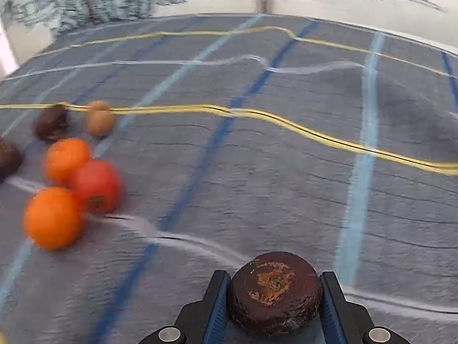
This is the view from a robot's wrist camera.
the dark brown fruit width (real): 3.5 cm
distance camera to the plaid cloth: 17.5 cm
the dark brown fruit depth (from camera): 10.4 cm
